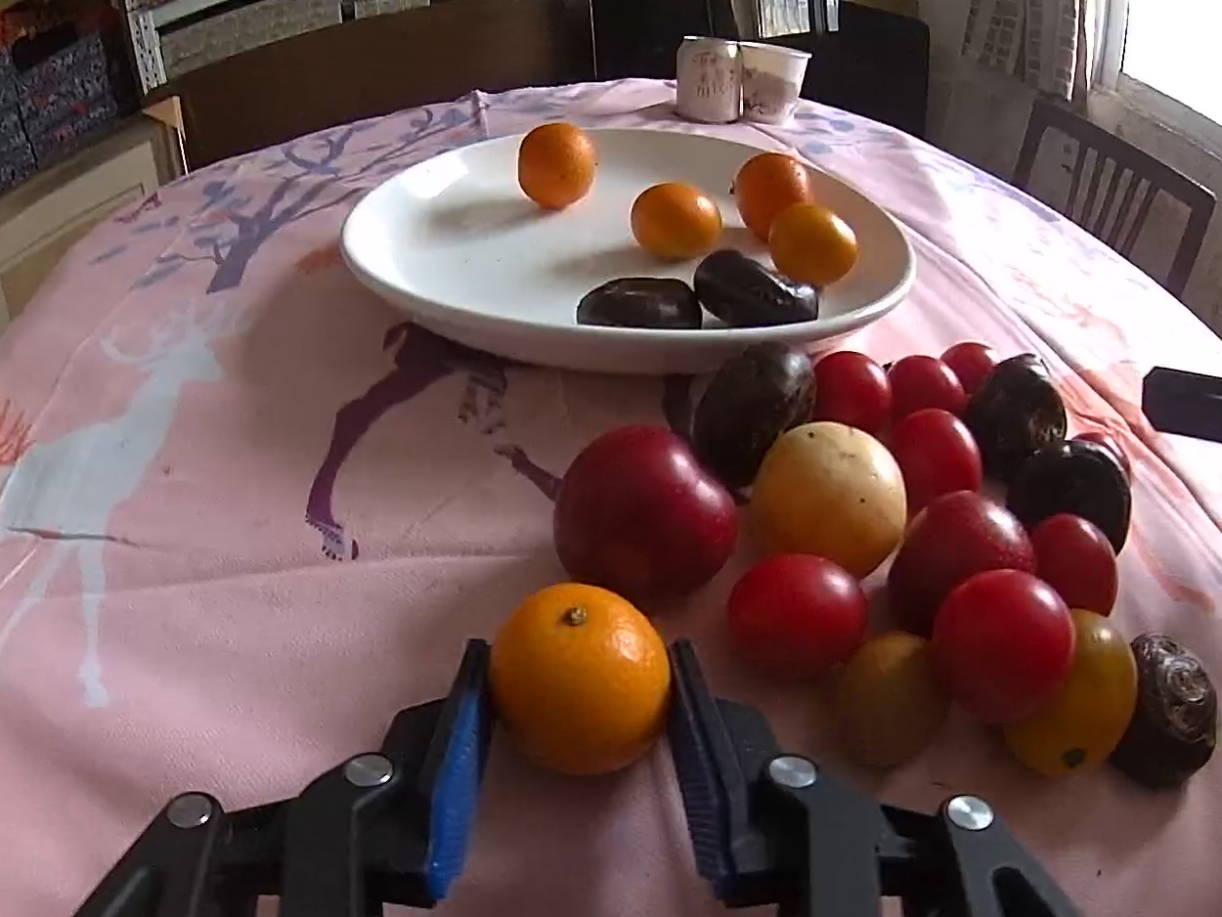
Along the camera's depth axis, the white plate at (448, 240) relative to the orange at (578, 664) is farther.
Shifting the paper cup at (773, 72) onto where the tangerine at (676, 223) is means going, along the camera's axes, 0.150 m left, 0.308 m down and 0.220 m back.
If the robot picked up the white plate at (448, 240), it would carry it to the tangerine at (676, 223) by moving it to the right in the frame.
With the orange at (578, 664) as the reference, the paper cup at (773, 72) lies to the right in the picture.
The way the orange at (578, 664) must go, vertically in the frame, to land at the white plate at (448, 240) is up.
